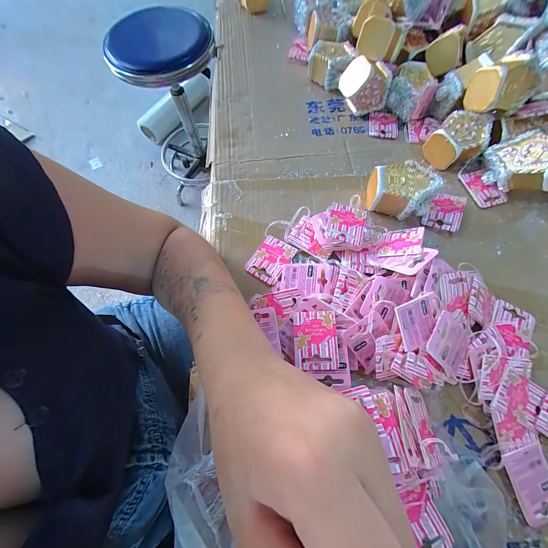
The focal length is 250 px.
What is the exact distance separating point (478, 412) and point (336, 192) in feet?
1.03

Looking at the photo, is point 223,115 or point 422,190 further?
point 223,115

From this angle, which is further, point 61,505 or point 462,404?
point 462,404

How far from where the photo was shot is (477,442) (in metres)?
0.26

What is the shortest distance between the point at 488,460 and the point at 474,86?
1.552 ft

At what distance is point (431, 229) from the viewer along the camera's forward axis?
0.34 metres

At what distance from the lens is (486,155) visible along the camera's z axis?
1.135ft

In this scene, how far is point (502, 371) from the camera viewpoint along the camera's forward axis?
0.834 feet

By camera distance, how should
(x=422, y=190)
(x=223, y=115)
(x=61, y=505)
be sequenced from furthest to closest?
(x=223, y=115) → (x=422, y=190) → (x=61, y=505)

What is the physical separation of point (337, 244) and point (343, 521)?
0.879ft

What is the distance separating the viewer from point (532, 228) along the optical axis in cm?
34.1

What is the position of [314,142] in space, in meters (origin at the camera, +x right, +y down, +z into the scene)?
(0.067, -0.217, 0.406)

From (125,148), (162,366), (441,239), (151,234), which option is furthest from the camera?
(125,148)

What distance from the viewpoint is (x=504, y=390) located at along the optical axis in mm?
252

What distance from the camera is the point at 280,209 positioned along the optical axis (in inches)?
14.04

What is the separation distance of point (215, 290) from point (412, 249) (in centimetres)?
22.6

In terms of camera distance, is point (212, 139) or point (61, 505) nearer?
point (61, 505)

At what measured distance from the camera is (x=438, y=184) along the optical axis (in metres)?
0.31

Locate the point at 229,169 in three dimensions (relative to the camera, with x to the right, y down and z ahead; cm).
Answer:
(-7.1, -16.9, 39.8)

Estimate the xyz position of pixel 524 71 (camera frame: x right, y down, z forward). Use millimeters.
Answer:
(330, -267, 325)

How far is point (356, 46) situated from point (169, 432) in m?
0.65

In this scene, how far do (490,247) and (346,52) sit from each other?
15.58 inches

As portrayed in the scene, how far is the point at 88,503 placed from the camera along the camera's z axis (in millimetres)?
167
